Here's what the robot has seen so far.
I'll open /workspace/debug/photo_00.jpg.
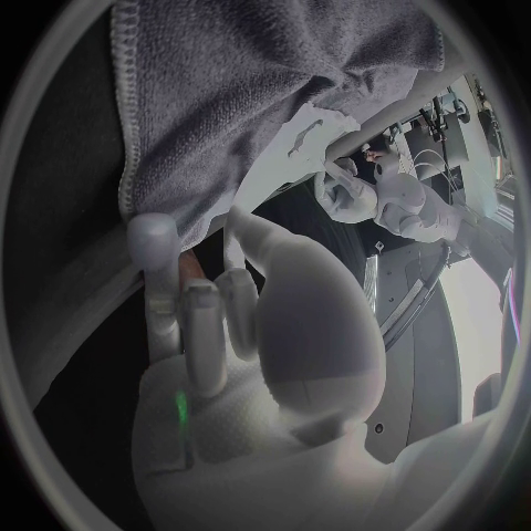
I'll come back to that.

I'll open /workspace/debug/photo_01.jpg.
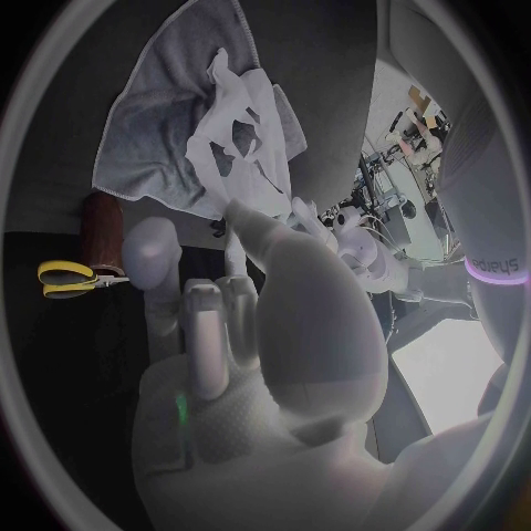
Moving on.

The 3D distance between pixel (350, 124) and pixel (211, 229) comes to 42 cm.
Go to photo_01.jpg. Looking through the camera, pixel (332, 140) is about 28 cm away.
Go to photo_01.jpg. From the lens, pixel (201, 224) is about 38 cm away.
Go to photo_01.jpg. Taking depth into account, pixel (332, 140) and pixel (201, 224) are 37 cm apart.
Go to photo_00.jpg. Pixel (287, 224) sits 101 cm from the camera.
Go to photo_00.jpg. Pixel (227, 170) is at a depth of 10 cm.
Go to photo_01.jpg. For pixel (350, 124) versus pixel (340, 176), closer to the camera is pixel (350, 124).
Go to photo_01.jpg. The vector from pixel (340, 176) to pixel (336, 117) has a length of 23 cm.
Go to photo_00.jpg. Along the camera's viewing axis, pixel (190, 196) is 10 cm out.
